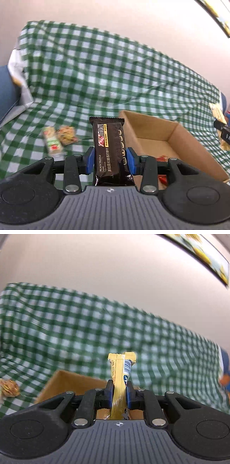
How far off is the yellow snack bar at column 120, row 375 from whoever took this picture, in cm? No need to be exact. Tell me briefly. Approximately 14 cm.
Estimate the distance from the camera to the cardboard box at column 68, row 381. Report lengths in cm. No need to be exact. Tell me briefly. Somewhere near 40 cm.
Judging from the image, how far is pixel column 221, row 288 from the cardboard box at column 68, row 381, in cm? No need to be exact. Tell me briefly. About 165 cm.
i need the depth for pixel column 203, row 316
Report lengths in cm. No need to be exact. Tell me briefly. 98 cm from the camera.
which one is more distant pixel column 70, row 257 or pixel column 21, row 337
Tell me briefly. pixel column 70, row 257
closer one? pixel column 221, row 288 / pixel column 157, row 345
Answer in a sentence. The closer one is pixel column 157, row 345.
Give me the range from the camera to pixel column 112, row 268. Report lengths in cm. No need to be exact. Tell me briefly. Roughly 75 cm from the viewpoint.
